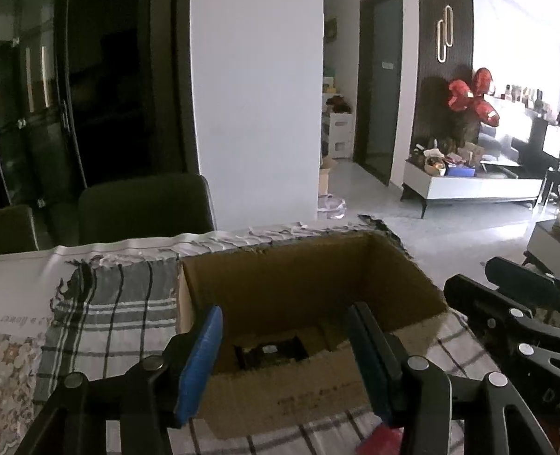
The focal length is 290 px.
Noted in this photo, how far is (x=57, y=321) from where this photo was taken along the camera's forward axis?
36.4cm

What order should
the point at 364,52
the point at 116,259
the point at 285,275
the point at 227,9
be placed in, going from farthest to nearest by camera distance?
the point at 364,52 > the point at 227,9 > the point at 116,259 > the point at 285,275

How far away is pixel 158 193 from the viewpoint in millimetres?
634

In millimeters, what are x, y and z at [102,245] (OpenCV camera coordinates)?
(-408, 39, 564)

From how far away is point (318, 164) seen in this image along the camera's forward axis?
140.9cm

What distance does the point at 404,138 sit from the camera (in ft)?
7.616

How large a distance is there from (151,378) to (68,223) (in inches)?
71.64

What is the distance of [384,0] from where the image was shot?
7.041ft

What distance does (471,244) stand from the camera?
6.081ft

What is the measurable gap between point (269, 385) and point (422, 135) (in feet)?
8.389

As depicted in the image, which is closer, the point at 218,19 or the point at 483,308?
the point at 483,308

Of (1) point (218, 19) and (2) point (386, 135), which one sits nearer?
(1) point (218, 19)

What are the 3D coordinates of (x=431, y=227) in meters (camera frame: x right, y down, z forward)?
(1.213, -0.003, 2.059)

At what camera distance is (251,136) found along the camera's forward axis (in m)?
1.269

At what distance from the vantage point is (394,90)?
95.74 inches

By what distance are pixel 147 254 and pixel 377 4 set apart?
10.998 feet

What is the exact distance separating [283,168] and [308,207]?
0.267 metres

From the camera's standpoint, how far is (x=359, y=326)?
9.9 centimetres

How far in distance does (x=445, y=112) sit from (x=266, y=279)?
2.570 meters

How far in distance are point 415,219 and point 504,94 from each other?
1763 millimetres

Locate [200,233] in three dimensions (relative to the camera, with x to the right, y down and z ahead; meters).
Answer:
(-0.184, 0.014, 0.651)

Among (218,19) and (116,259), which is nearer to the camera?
(116,259)

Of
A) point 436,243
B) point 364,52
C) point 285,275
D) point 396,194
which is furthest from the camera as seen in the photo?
point 364,52
